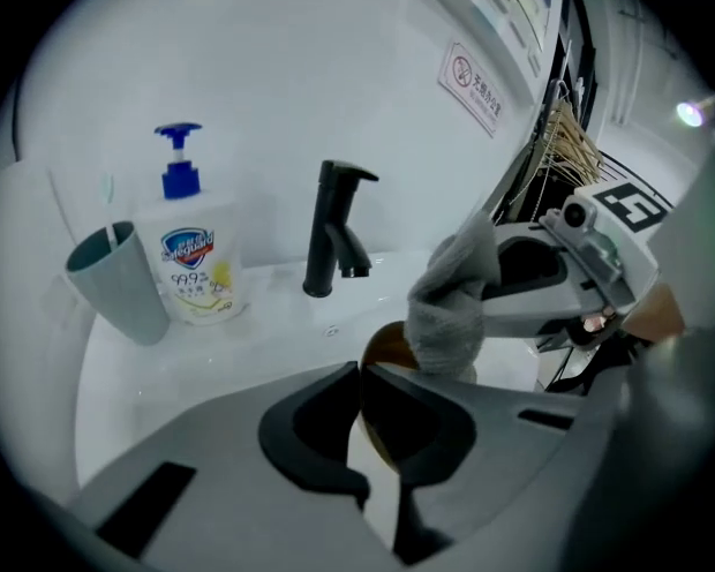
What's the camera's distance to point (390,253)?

~39.9 cm

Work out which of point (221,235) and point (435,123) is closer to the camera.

point (221,235)

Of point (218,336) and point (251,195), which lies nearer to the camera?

point (218,336)

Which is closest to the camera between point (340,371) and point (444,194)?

point (340,371)

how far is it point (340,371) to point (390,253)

~34.2 cm

